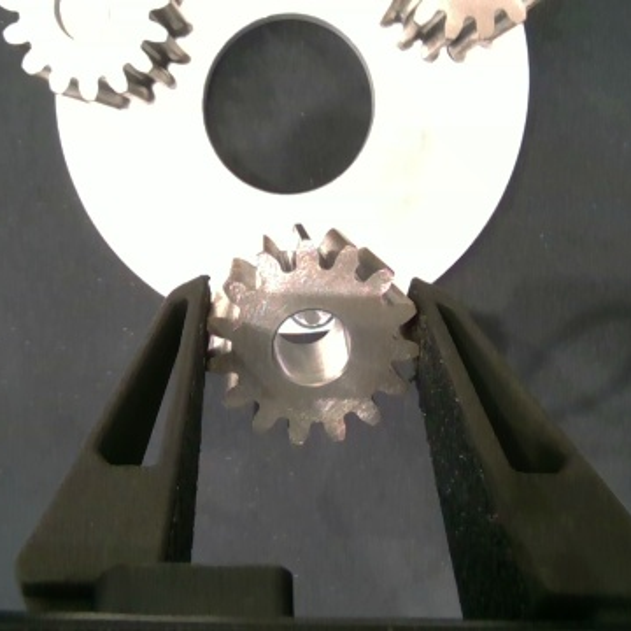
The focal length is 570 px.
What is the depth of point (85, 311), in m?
0.192
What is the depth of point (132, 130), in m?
0.171
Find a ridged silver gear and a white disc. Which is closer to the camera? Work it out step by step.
Ridged silver gear: at (456, 25), depth ≈ 14.3 cm
White disc: at (183, 219), depth ≈ 17.8 cm
Compare the depths: 14.3 < 17.8
Answer: ridged silver gear
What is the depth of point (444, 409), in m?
0.096
